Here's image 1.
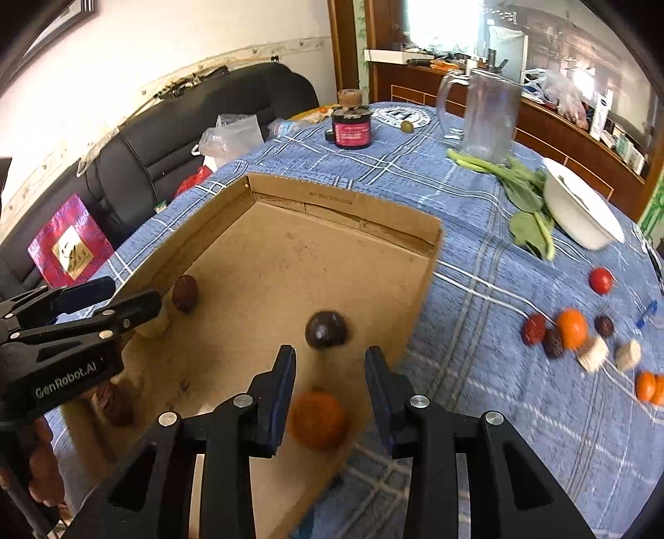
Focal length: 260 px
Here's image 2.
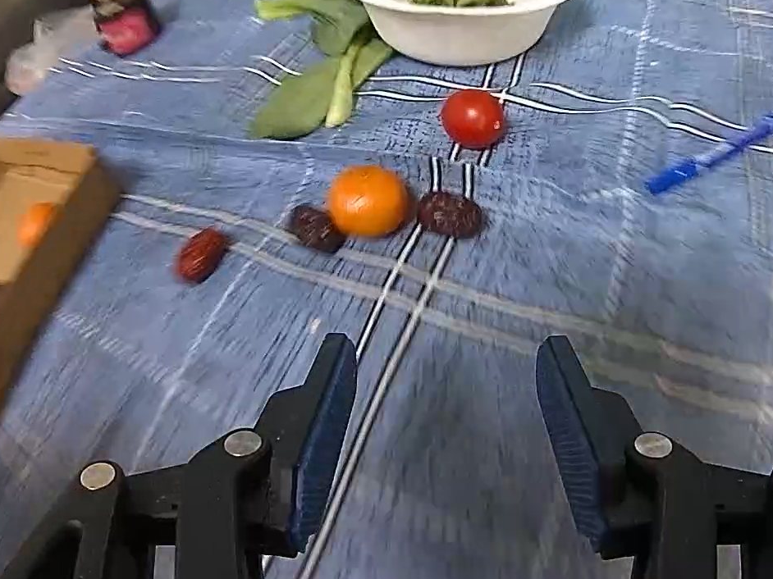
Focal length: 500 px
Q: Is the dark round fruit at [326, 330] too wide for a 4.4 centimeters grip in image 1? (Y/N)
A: N.
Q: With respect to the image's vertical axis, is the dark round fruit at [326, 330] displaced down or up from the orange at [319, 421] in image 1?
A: up
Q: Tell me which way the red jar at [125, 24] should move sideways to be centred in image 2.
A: right
